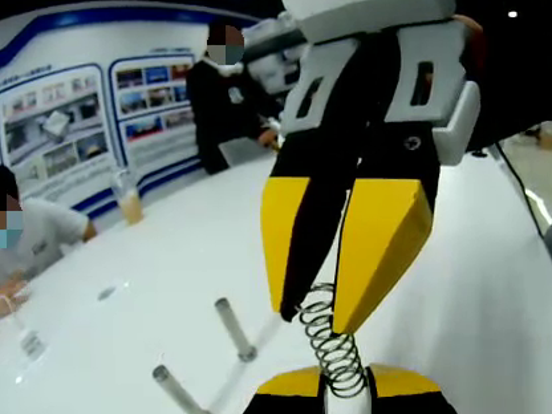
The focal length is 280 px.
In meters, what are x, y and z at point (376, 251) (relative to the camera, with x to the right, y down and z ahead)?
(0.026, 0.012, 0.070)

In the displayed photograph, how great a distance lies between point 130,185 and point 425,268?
2.840 ft

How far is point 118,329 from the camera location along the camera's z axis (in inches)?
11.63

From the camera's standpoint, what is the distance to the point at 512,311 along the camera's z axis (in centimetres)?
15.8

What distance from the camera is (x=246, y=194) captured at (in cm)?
77.2

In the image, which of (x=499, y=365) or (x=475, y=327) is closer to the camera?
(x=499, y=365)

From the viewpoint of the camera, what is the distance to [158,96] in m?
2.296

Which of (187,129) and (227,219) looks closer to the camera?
(227,219)

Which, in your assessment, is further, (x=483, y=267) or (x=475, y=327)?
(x=483, y=267)

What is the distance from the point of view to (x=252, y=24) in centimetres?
316.2

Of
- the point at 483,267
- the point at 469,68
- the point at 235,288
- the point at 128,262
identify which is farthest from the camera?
the point at 128,262

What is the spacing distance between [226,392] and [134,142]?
2.386 m

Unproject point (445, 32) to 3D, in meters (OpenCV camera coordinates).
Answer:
(0.064, -0.076, 0.085)

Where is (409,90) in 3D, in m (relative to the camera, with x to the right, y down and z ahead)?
(0.044, -0.042, 0.085)

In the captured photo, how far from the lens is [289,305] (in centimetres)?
8.8

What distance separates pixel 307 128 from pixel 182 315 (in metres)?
0.272

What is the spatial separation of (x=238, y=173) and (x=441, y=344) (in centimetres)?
111.2

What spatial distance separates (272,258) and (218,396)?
0.158 metres

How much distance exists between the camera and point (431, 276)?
240mm

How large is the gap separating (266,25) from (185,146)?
1408mm

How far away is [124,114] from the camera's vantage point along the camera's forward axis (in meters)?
2.027

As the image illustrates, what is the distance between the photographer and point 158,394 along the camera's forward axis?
7.40 inches

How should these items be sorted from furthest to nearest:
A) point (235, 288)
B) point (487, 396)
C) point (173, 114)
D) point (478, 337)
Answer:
point (173, 114), point (235, 288), point (478, 337), point (487, 396)
